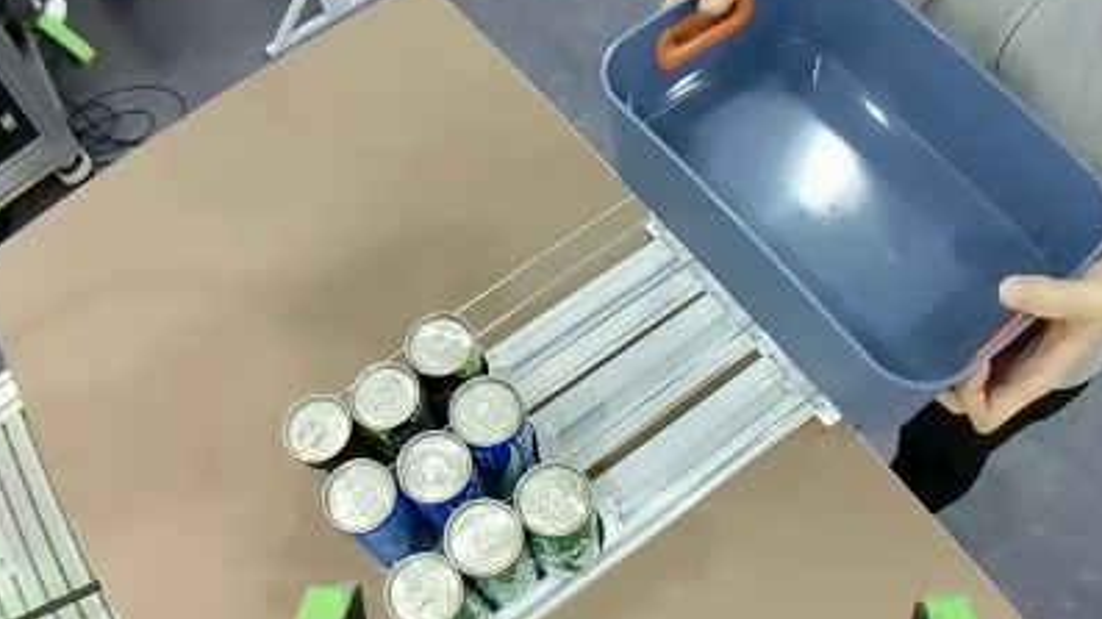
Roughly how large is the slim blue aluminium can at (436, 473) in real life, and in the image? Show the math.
Real size ≈ 5.5 cm
Edges: (408, 443), (463, 502)
Size in the image = √((463 − 408)² + (502 − 443)²) = 81 px
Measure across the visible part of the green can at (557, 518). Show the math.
Real size ≈ 4.7 cm
Edges: (525, 532), (592, 504)
Size in the image = √((592 − 525)² + (532 − 504)²) = 73 px
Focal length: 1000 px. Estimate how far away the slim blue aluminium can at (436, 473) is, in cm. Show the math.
Depth = focal length × real size / size in the image = 1000 × 5.5 / 81 = 67.9 cm
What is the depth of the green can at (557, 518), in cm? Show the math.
Depth = focal length × real size / size in the image = 1000 × 4.7 / 73 = 64.4 cm
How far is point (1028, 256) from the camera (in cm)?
62.4
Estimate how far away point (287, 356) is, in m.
0.85
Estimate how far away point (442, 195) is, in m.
0.92
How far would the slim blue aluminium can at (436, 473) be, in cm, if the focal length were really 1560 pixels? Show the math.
Depth = focal length × real size / size in the image = 1560 × 5.5 / 81 = 105.9 cm
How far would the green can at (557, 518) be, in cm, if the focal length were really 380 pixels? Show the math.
Depth = focal length × real size / size in the image = 380 × 4.7 / 73 = 24.5 cm
